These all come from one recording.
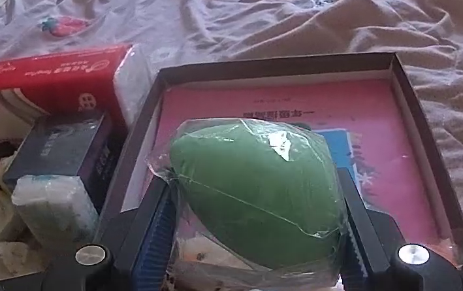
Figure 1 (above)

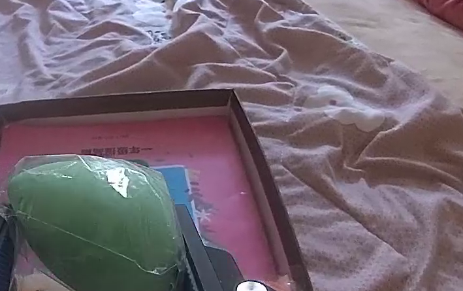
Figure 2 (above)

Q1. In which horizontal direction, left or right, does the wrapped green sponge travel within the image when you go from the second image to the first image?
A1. right

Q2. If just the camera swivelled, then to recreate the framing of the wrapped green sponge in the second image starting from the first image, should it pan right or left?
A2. right

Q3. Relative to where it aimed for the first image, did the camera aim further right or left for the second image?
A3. right

